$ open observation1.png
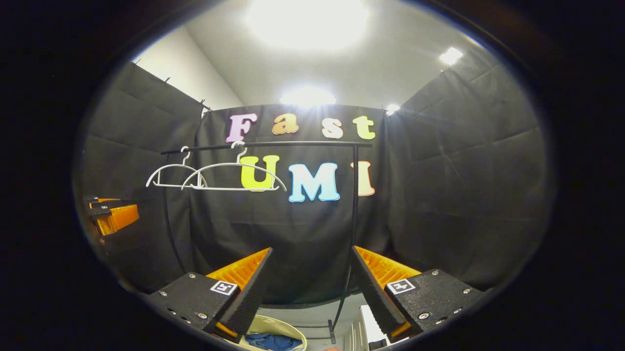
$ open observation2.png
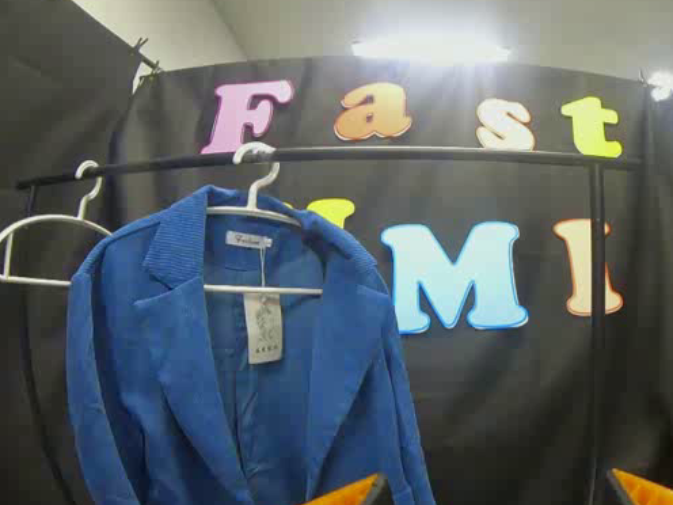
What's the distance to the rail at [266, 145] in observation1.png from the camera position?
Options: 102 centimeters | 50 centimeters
50 centimeters
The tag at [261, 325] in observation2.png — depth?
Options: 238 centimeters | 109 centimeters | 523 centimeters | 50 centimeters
50 centimeters
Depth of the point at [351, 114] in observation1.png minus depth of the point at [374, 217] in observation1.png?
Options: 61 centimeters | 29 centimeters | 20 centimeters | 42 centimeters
20 centimeters
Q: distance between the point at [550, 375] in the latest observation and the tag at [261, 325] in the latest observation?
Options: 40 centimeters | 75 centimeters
75 centimeters
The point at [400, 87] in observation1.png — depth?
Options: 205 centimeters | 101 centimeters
205 centimeters
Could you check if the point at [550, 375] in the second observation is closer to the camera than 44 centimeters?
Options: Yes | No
No
